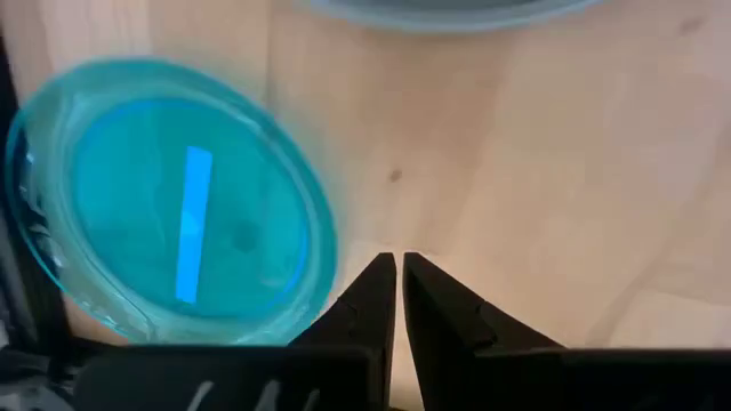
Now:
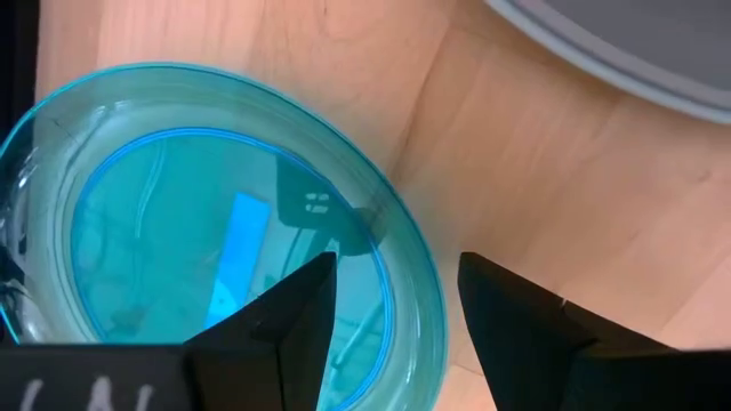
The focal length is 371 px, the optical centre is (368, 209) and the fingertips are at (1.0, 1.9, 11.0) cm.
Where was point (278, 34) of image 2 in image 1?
[166, 22]
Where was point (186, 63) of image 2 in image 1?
[112, 55]
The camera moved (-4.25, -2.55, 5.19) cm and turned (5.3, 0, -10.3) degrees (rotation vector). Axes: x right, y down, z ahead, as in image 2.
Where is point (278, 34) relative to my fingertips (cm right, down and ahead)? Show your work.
Same point in image 1: (166, 22)
Lens distortion: small
Corrected for the turn = (166, 22) rotated by (-5.3, 0, 10.3) degrees = (207, 32)
Shift in x = 207 − 278 = -71 px
Pixels from centre = 207 − 368 = -161 px
Depth = (focal length × move right − pixels from centre × move ahead) / shift = (371 × (-4.25) − (-161) × 5.19) / (-71) = (-1576.75 − (-835.59)) / (-71) = -741.16 / (-71) = 10.4 cm
Right of the camera = (x − centre x) × depth / focal length = (278 − 368) × 10.4 / 371 = -2.5 cm
Down from the camera = (y − centre y) × depth / focal length = (34 − 209) × 10.4 / 371 = -4.9 cm
Offset = (right, down, depth) − fingertips = (-2.5, -4.9, 10.4) − (1.0, 1.9, 11.0) = (-3.5, -6.8, -0.6) cm
Between the fingers? no
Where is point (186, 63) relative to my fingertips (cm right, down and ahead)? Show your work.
Same point in image 1: (112, 55)
Lens distortion: small, but there's too little parallax to triangulate reliably
Depth by eye ≈ 10.7 cm
Right of the camera = (x − centre x) × depth / focal length = (186 − 368) × 10.7 / 371 = -5.2 cm
Down from the camera = (y − centre y) × depth / focal length = (63 − 209) × 10.7 / 371 = -4.2 cm
Offset = (right, down, depth) − fingertips = (-5.2, -4.2, 10.7) − (1.0, 1.9, 11.0) = (-6.2, -6.1, -0.3) cm
Between the fingers? no
